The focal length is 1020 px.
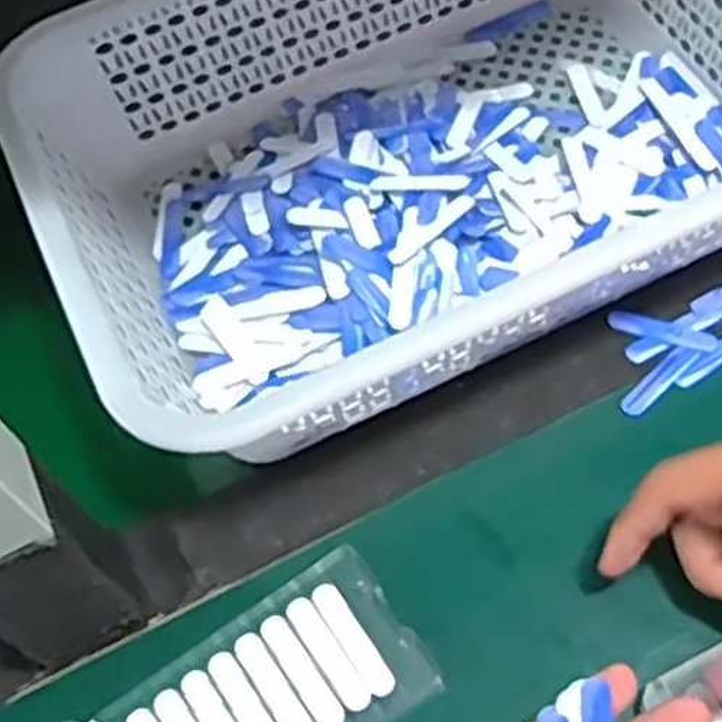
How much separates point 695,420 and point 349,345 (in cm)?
16.0

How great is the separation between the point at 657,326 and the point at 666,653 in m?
0.154

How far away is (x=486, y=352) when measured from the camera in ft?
1.480

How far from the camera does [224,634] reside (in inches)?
16.26

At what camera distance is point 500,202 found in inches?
19.46

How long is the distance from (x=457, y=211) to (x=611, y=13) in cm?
18.2

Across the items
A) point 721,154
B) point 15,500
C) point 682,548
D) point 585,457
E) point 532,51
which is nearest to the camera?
point 15,500

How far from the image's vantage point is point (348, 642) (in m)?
0.395

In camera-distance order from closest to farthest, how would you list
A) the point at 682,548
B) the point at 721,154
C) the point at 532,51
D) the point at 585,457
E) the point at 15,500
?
the point at 15,500 → the point at 682,548 → the point at 585,457 → the point at 721,154 → the point at 532,51

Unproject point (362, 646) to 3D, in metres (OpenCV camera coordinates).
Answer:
(0.001, 0.111, 0.393)

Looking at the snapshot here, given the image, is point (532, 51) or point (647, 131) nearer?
point (647, 131)

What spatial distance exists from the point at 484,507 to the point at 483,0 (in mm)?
315

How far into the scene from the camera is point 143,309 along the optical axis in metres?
0.484

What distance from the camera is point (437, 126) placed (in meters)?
0.536

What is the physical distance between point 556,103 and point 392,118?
0.090 metres

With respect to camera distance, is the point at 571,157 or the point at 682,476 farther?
the point at 571,157

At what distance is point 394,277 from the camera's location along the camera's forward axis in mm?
476

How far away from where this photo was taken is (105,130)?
556 millimetres

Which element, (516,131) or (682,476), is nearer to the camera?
(682,476)

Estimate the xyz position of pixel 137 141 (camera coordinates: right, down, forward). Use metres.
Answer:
(-0.116, -0.116, 0.565)

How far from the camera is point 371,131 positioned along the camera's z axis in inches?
21.07

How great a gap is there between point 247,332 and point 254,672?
0.522 ft

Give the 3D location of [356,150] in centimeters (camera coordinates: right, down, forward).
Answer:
(0.0, -10.8, 53.0)
